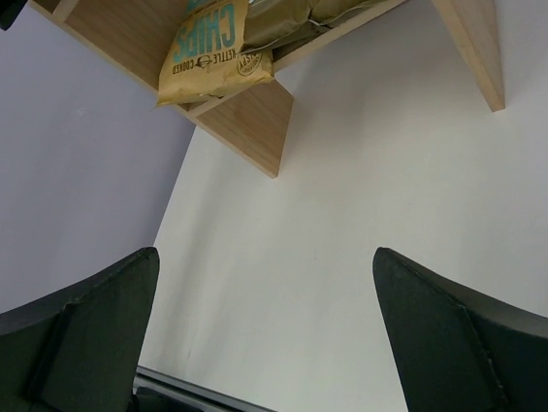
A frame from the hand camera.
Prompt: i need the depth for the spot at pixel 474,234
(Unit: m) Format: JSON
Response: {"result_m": 0.428}

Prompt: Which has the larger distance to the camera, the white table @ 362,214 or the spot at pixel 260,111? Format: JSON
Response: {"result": "spot at pixel 260,111"}

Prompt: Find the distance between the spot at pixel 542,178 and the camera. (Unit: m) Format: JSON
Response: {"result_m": 0.406}

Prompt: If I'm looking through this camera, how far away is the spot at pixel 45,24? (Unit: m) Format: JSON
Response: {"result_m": 0.871}

